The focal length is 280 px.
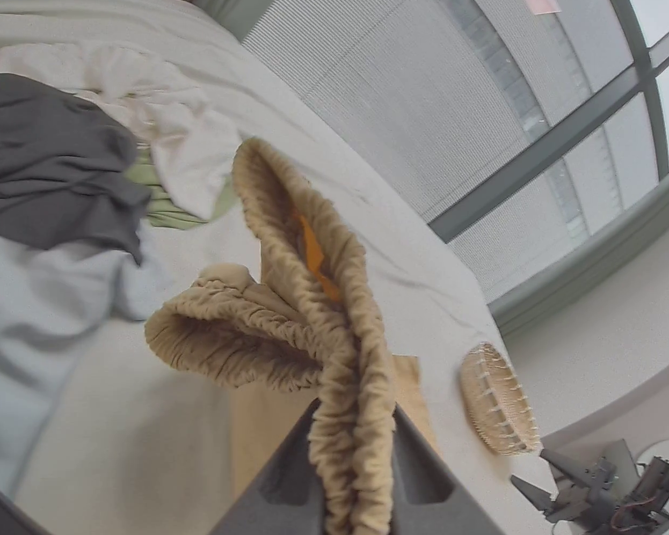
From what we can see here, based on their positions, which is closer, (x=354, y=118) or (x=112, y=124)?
(x=112, y=124)

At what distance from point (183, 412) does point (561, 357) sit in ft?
7.001

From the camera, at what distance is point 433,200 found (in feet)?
4.559

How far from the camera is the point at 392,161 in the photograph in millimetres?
1241

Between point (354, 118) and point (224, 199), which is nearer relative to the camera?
point (224, 199)

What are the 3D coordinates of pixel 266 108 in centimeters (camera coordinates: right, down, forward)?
(-17.1, -38.8, 61.0)

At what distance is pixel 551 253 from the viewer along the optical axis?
58.05 inches

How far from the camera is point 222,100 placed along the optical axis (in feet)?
1.536

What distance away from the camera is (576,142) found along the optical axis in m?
1.013

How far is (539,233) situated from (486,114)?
0.782 metres

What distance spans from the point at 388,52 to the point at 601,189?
144.3 centimetres

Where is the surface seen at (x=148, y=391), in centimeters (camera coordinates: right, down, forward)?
(-13.6, 9.1, 17.2)

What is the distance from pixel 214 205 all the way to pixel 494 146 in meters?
1.402

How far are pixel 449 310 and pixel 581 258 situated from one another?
1.304 metres

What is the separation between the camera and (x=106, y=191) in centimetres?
17.8

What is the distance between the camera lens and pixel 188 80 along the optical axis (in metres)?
0.296

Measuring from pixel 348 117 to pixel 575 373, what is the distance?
6.699 ft

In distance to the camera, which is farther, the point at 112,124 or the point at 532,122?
the point at 532,122

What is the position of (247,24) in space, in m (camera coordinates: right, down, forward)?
(-0.338, -0.906, 0.801)

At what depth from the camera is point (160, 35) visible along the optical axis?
42.7 centimetres

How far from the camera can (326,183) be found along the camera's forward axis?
60.3 cm

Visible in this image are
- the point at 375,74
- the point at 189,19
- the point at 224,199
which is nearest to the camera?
the point at 224,199

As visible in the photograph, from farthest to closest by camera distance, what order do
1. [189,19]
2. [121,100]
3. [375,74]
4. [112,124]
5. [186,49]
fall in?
[375,74], [189,19], [186,49], [121,100], [112,124]
